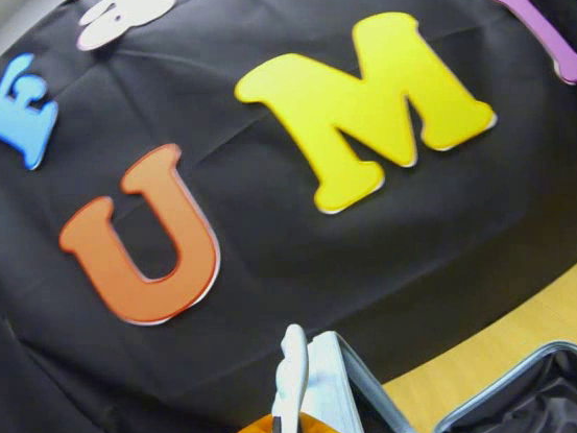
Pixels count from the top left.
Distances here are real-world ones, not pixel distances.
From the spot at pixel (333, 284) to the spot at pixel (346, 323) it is 8.2 cm.
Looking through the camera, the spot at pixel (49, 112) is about 48.0 cm away.
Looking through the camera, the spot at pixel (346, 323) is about 50.3 cm away.
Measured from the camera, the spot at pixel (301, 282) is 50.2 cm away.
